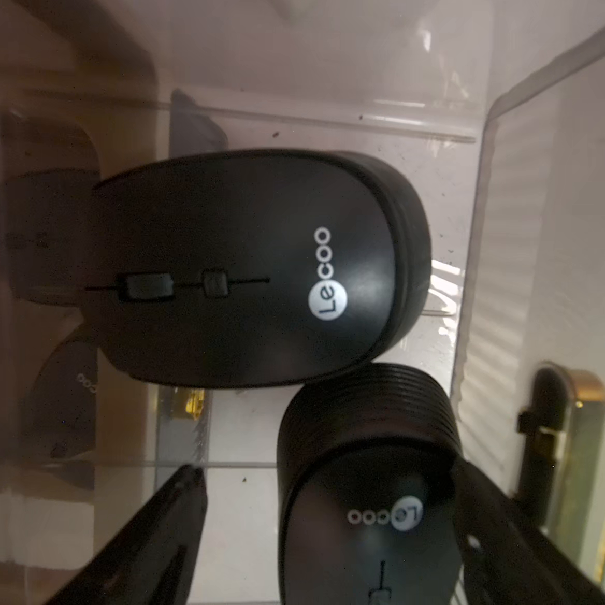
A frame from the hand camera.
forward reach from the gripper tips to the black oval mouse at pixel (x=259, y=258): 1.8 cm
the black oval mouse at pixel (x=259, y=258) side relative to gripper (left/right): Left
